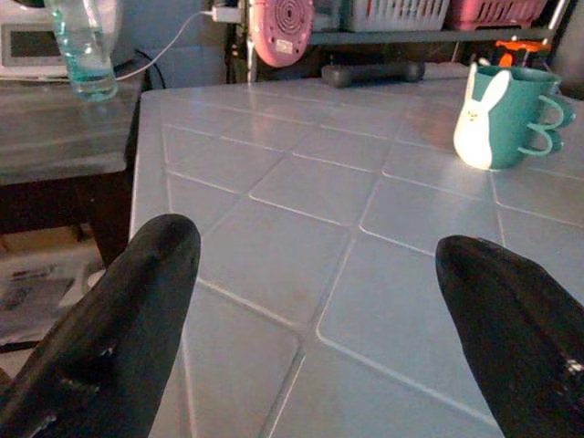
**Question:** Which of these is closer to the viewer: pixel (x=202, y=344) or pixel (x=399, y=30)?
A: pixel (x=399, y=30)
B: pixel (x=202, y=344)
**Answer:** B: pixel (x=202, y=344)

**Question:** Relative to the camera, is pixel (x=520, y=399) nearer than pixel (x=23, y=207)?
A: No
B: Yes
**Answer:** B: Yes

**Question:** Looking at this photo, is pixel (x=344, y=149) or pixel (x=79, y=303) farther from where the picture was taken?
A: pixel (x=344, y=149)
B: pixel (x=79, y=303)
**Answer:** A: pixel (x=344, y=149)

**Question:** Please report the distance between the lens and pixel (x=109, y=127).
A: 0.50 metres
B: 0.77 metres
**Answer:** A: 0.50 metres

